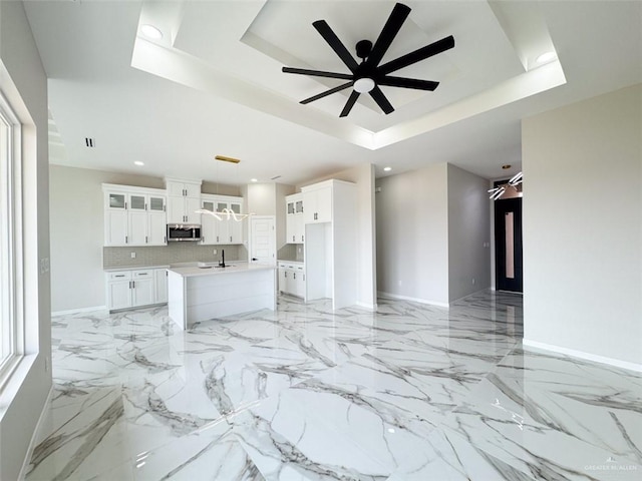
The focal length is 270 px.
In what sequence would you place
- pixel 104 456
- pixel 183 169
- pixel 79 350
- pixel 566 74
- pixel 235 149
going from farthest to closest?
pixel 183 169, pixel 235 149, pixel 79 350, pixel 566 74, pixel 104 456

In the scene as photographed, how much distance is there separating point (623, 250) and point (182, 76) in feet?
15.6

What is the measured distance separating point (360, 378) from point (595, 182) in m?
3.27

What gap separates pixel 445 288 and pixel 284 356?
11.8 feet

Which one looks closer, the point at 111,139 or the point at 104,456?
the point at 104,456

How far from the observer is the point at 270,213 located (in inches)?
268

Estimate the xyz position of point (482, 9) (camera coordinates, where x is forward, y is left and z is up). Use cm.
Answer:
(202, -120, 172)

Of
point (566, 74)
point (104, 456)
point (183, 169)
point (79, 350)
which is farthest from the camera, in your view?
point (183, 169)

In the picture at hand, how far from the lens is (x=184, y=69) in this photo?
8.49 feet

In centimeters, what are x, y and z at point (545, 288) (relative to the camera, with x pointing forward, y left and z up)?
(328, -271, -58)

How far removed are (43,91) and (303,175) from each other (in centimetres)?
435

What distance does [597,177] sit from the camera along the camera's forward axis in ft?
9.64

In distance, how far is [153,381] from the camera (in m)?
2.59

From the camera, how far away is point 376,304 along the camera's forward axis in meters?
5.39

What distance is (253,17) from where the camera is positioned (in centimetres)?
203

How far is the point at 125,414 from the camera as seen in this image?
6.93ft

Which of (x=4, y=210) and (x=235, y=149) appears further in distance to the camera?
(x=235, y=149)

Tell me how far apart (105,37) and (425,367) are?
13.1 ft

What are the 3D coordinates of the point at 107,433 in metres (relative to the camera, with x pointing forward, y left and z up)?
(1.91, 1.50, -1.36)

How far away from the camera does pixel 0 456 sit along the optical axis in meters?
1.26

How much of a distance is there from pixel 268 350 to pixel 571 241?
3747 mm

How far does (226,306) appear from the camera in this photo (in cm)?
469

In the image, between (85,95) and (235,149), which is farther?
(235,149)
